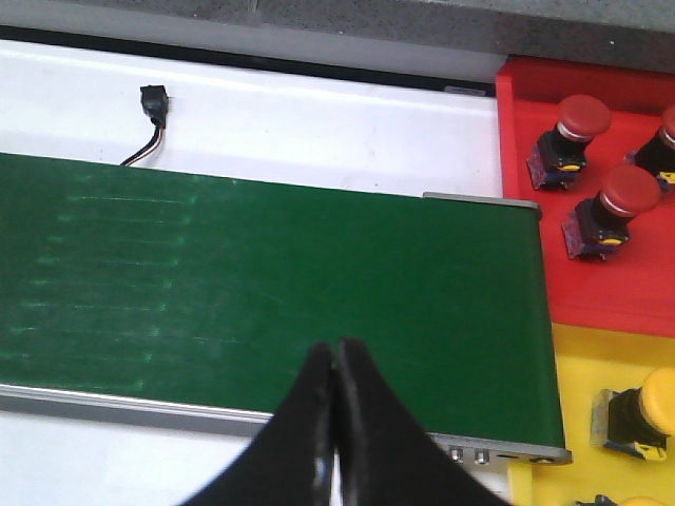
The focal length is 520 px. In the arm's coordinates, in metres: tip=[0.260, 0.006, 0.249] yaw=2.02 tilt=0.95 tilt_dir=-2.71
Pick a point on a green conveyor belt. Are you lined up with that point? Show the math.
Green conveyor belt: pixel (160, 285)
Going straight down, the gripper lands at: (340, 495)
Gap right in the picture ≈ -0.102 m
Gap up in the picture ≈ 0.108 m
Picture right, in the arm's axes = (cos(yaw), sin(yaw)) = (cos(2.02), sin(2.02)) = (-0.434, 0.901)
Picture up, in the arm's axes = (-sin(yaw), cos(yaw)) = (-0.901, -0.434)
Move = gap right × picture right + gap up × picture up = -0.102 × (-0.434, 0.901) + 0.108 × (-0.901, -0.434) = (-0.053, -0.139) m
New position = tip + move = (0.260, 0.006) + (-0.053, -0.139) = (0.207, -0.133) m
Length of the move = √((-0.053)² + (-0.139)²) = 0.149 m
Lined up (within 0.02 m)? 0.149 ≥ 0.02, so no
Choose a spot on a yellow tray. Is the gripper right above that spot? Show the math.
Yellow tray: pixel (596, 358)
Going straight down, the gripper lands at: (340, 495)
Gap right in the picture ≈ 0.178 m
Gap up in the picture ≈ 0.092 m
Picture right, in the arm's axes = (cos(yaw), sin(yaw)) = (cos(2.02), sin(2.02)) = (-0.434, 0.901)
Picture up, in the arm's axes = (-sin(yaw), cos(yaw)) = (-0.901, -0.434)
Move = gap right × picture right + gap up × picture up = 0.178 × (-0.434, 0.901) + 0.092 × (-0.901, -0.434) = (-0.160, 0.120) m
New position = tip + move = (0.260, 0.006) + (-0.160, 0.120) = (0.100, 0.126) m
Length of the move = √((-0.160)² + 0.120²) = 0.200 m
Lined up (within 0.02 m)? 0.200 ≥ 0.02, so no
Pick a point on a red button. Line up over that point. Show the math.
Red button: pixel (584, 115)
Going straight down, the gripper lands at: (340, 495)
Gap right in the picture ≈ 0.177 m
Gap up in the picture ≈ 0.241 m
Picture right, in the arm's axes = (cos(yaw), sin(yaw)) = (cos(2.02), sin(2.02)) = (-0.434, 0.901)
Picture up, in the arm's axes = (-sin(yaw), cos(yaw)) = (-0.901, -0.434)
Move = gap right × picture right + gap up × picture up = 0.177 × (-0.434, 0.901) + 0.241 × (-0.901, -0.434) = (-0.294, 0.055) m
New position = tip + move = (0.260, 0.006) + (-0.294, 0.055) = (-0.034, 0.061) m
Length of the move = √((-0.294)² + 0.055²) = 0.299 m
Lined up before moving (within 0.02 m)? 0.299 ≥ 0.02, so no
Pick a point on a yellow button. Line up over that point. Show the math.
Yellow button: pixel (657, 394)
Going straight down, the gripper lands at: (340, 495)
Gap right in the picture ≈ 0.169 m
Gap up in the picture ≈ 0.046 m
Picture right, in the arm's axes = (cos(yaw), sin(yaw)) = (cos(2.02), sin(2.02)) = (-0.434, 0.901)
Picture up, in the arm's axes = (-sin(yaw), cos(yaw)) = (-0.901, -0.434)
Move = gap right × picture right + gap up × picture up = 0.169 × (-0.434, 0.901) + 0.046 × (-0.901, -0.434) = (-0.115, 0.132) m
New position = tip + move = (0.260, 0.006) + (-0.115, 0.132) = (0.145, 0.138) m
Length of the move = √((-0.115)² + 0.132²) = 0.175 m
Lined up before moving (within 0.02 m)? 0.175 ≥ 0.02, so no
